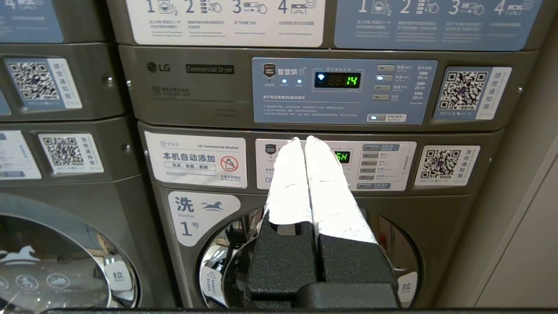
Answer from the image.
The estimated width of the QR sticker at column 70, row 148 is 95 mm.
